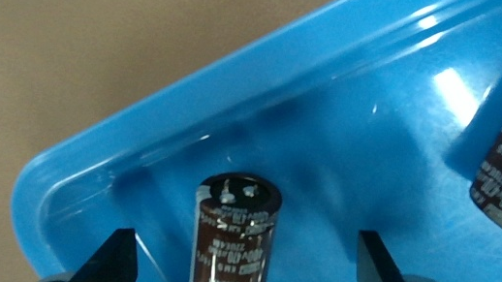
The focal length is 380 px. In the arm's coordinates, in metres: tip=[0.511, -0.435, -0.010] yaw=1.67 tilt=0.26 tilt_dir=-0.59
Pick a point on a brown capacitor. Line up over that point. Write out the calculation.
Brown capacitor: at (235, 246)
Where the gripper would land: (246, 250)
Offset right in the image ≈ 0.006 m, after correcting for the viewing angle (in raw pixels, the point is left of the landing spot)
Offset up in the image ≈ 0.029 m
Image right, in the arm's axes = (cos(yaw), sin(yaw)) = (cos(1.67), sin(1.67)) = (-0.099, 0.995)
Image up, in the arm's axes = (-sin(yaw), cos(yaw)) = (-0.995, -0.099)
Move = offset right * image right + offset up * image up = 0.006 * (-0.099, 0.995) + 0.029 * (-0.995, -0.099) = (-0.029, 0.003) m
Target = tip + move = (0.511, -0.435) + (-0.029, 0.003) = (0.482, -0.432) m
Length of the move = sqrt((-0.029)^2 + 0.003^2) = 0.029 m
Lined up before moving (within 0.02 m)? 0.029 >= 0.02, so no
